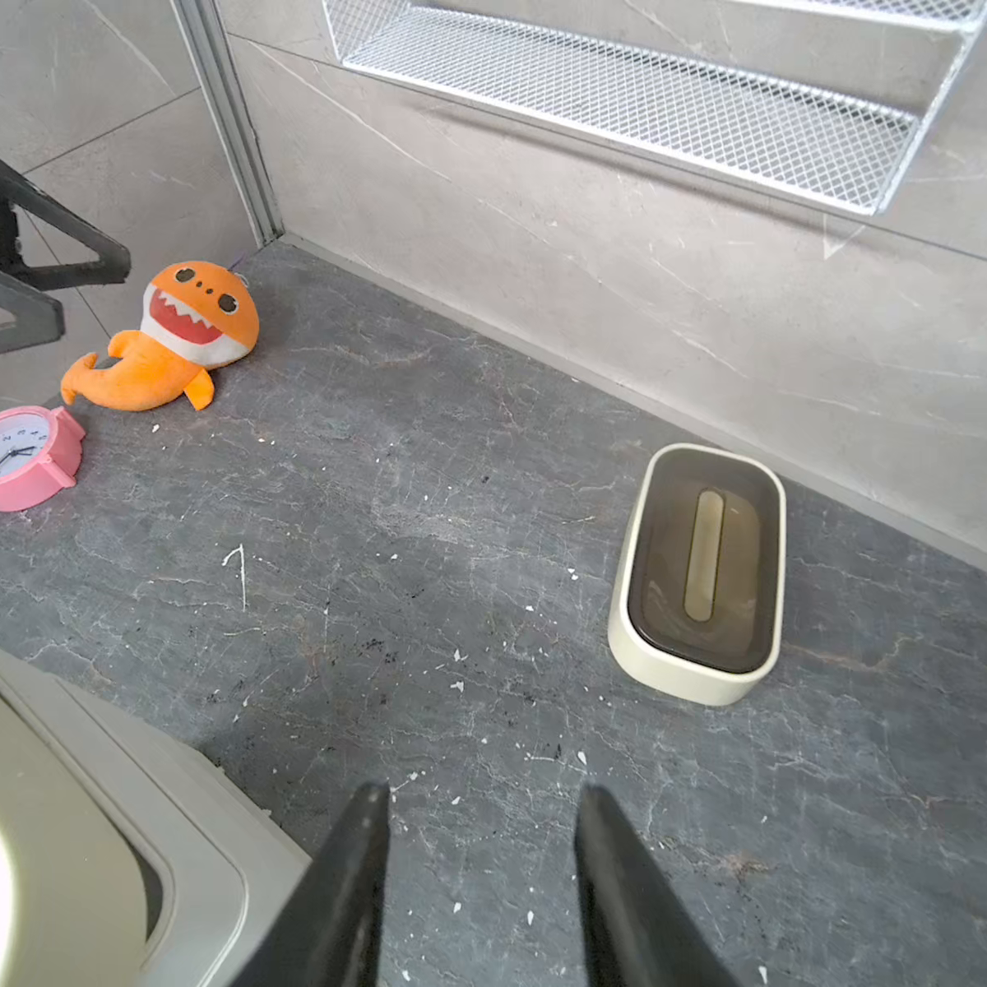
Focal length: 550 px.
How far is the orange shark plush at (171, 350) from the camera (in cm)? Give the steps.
True size ≈ 19.3 cm
Opposite edges: (117, 409), (239, 279)
Size in pixels = √((239 − 117)² + (409 − 279)²) = 178 px
Depth = focal length × true size ÷ size in pixels = 550 × 19.3 ÷ 178 = 59.6 cm
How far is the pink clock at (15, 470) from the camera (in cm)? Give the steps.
True size ≈ 10.6 cm
Opposite edges: (7, 411), (21, 509)
Size in pixels = √((21 − 7)² + (509 − 411)²) = 99 px
Depth = focal length × true size ÷ size in pixels = 550 × 10.6 ÷ 99 = 58.9 cm
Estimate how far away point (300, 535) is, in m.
0.55
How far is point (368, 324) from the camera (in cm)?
71.7
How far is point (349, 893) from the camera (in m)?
0.07
